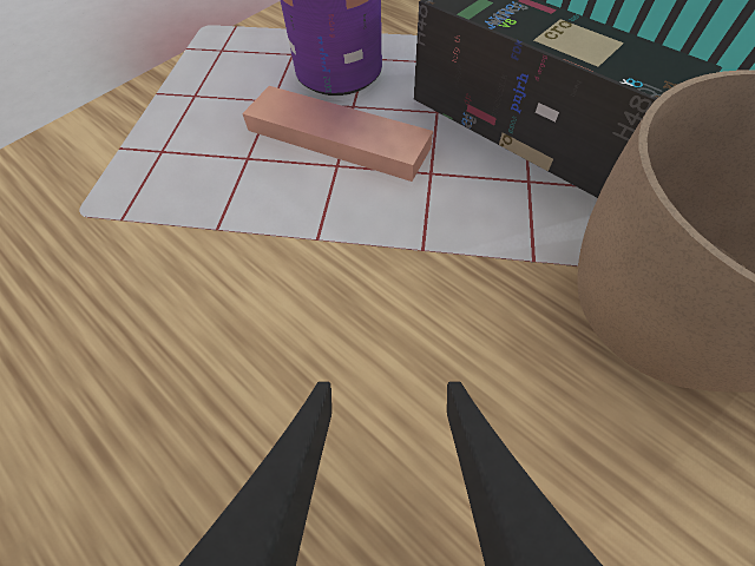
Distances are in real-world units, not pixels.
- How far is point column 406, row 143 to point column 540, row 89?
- 3.1 inches.
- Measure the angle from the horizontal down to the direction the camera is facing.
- 59 deg.
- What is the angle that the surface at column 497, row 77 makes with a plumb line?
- 0 deg.
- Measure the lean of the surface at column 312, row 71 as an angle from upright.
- 0 deg.
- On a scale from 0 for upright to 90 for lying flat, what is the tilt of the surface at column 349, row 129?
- 90 deg.
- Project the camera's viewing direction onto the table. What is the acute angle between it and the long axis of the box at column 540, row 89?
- 44 deg.
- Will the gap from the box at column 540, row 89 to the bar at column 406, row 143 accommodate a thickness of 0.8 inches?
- Yes.
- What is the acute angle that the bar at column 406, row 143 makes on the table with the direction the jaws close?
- 24 deg.
